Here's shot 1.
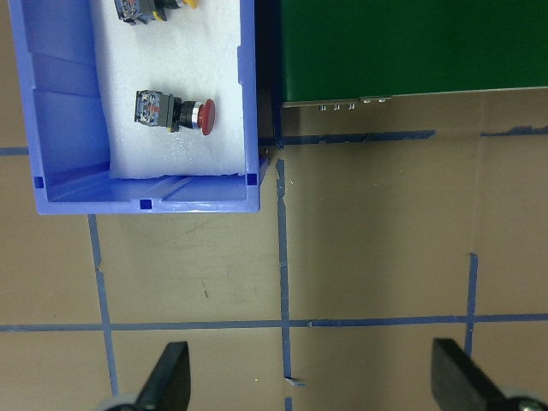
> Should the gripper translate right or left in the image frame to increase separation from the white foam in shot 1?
right
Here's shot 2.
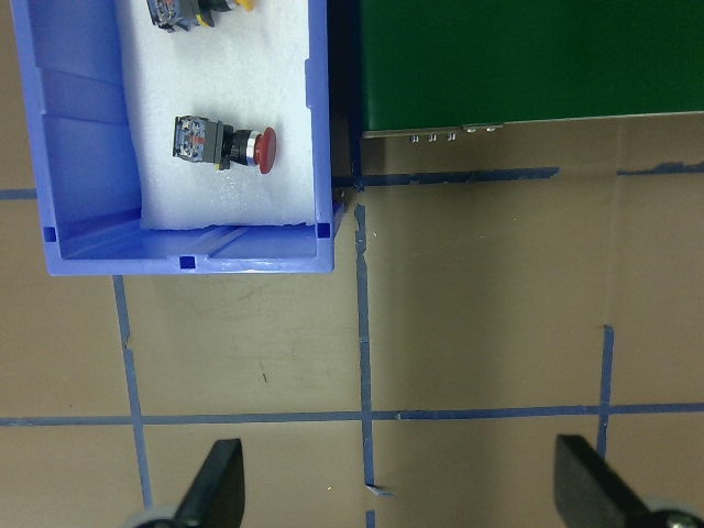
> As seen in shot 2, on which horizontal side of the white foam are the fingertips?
right
